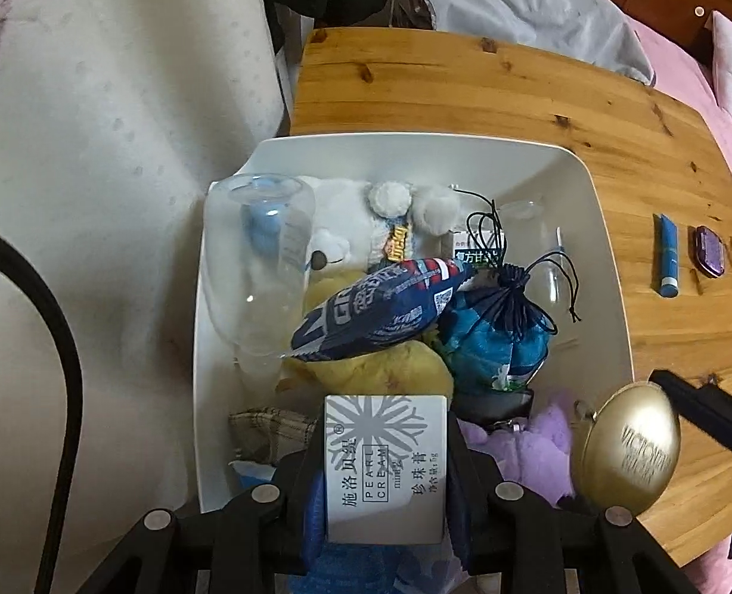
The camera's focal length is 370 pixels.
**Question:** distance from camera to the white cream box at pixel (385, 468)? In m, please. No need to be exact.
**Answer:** About 0.09 metres.

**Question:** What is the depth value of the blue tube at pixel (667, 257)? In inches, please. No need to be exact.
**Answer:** About 11 inches.

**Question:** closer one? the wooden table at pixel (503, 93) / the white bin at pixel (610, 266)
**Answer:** The white bin.

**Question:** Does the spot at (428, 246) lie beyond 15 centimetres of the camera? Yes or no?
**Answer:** Yes.

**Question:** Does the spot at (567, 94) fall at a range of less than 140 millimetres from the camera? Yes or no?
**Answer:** No.

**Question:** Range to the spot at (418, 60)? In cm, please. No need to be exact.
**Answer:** About 34 centimetres.

